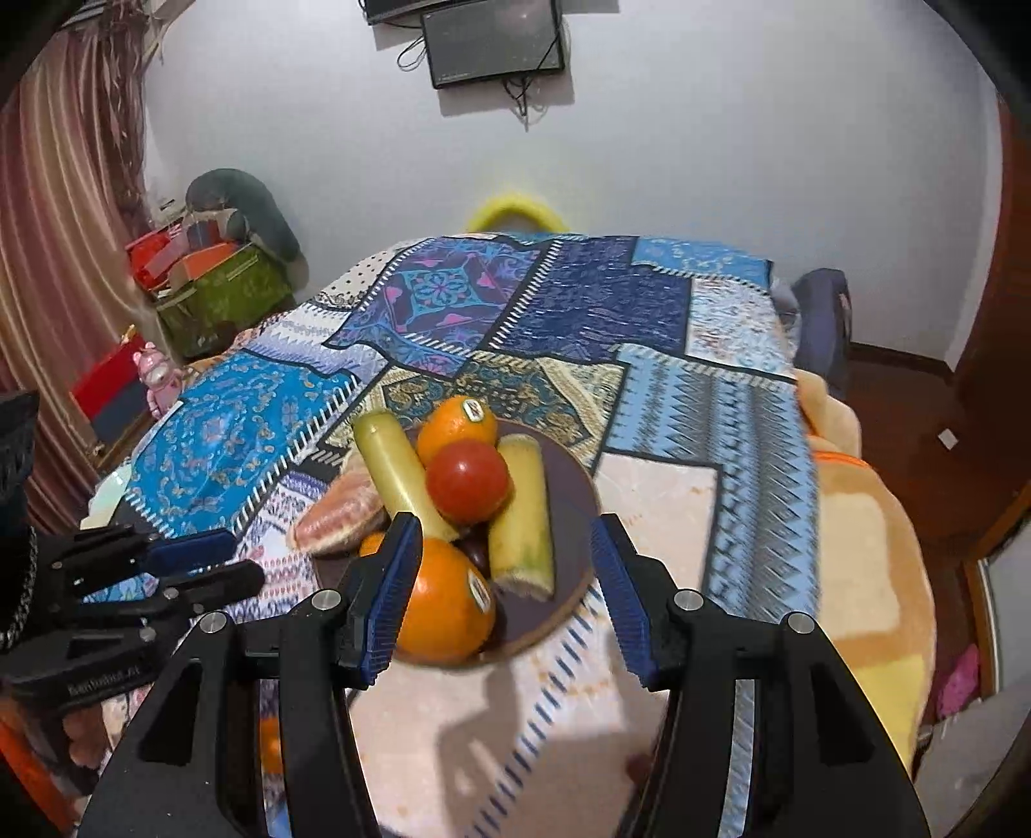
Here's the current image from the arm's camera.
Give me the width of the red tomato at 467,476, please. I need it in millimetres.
Approx. 46 mm.

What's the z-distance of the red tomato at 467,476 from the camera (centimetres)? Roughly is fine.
Approx. 22 cm.

